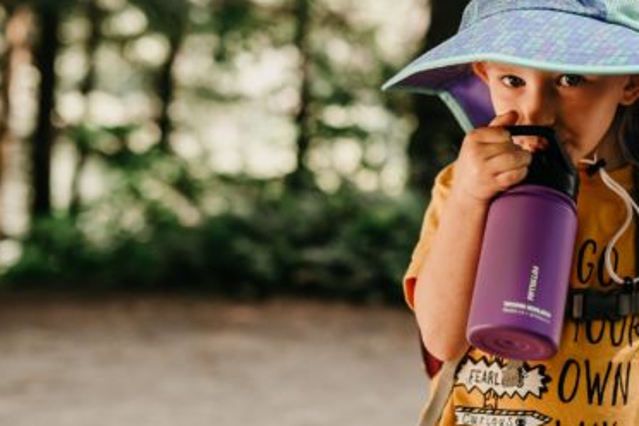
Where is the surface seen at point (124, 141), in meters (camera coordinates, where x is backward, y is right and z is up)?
(-9.91, -2.06, 0.77)

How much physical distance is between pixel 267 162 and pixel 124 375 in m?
15.1

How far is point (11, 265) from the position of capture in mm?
9125

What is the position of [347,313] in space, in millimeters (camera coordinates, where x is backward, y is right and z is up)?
(-7402, 235, -805)

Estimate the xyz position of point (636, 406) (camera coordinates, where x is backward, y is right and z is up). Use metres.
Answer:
(-1.52, 0.54, -0.33)

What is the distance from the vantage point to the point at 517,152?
1.32 m

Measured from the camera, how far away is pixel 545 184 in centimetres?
131

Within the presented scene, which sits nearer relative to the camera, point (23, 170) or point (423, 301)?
point (423, 301)

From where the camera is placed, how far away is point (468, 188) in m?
1.37

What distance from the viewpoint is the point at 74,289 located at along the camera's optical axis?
836 cm

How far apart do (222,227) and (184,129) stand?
7.99 metres

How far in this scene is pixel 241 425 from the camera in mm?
4709

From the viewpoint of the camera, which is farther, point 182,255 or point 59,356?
point 182,255

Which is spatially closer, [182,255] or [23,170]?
[182,255]

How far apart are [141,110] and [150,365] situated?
12.7 meters

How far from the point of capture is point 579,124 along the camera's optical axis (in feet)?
4.58

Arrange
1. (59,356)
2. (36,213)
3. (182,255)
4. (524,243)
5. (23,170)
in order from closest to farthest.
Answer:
(524,243)
(59,356)
(182,255)
(36,213)
(23,170)

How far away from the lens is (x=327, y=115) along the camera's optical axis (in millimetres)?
9665

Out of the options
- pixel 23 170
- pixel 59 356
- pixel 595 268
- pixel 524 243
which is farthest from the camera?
pixel 23 170

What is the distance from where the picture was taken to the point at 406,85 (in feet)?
5.65

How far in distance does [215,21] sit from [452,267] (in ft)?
25.8

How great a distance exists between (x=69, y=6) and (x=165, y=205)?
6.90ft

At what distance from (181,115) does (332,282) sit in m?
9.32
